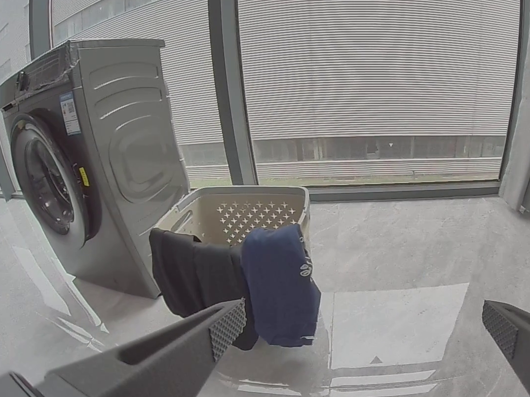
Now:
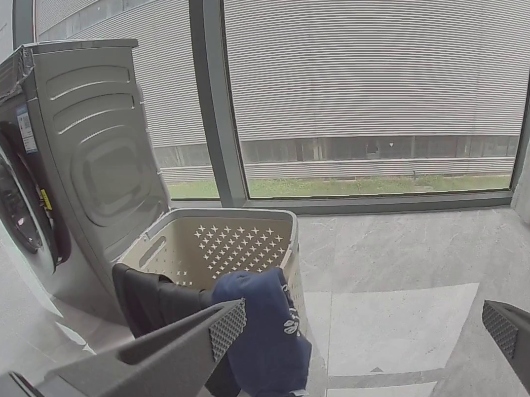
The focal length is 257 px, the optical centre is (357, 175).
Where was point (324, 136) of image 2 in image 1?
[325, 136]
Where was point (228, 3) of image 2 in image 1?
[238, 3]
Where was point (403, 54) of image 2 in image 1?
[400, 56]
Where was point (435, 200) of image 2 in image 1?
[429, 189]
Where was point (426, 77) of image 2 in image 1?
[420, 76]
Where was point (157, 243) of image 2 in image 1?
[185, 216]
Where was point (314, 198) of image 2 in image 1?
[318, 186]
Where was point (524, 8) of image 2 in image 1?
[510, 13]
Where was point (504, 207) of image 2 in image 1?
[493, 196]
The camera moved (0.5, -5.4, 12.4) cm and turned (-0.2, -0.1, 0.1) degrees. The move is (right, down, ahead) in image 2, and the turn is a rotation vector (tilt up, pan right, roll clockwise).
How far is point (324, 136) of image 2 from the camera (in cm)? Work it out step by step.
Match in image 1: (325, 136)
Lens distortion: small
With the camera's turn undone = (325, 136) rotated by (0.2, 0.1, -0.1) degrees = (325, 135)
Shift in x = 325 - 324 = 1 px, too small to triangulate
Depth by eye ≈ 116.2 cm
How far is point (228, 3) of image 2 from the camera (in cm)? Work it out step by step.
Match in image 1: (238, 3)
Lens distortion: too large to triangulate
Depth by eye ≈ 89.3 cm
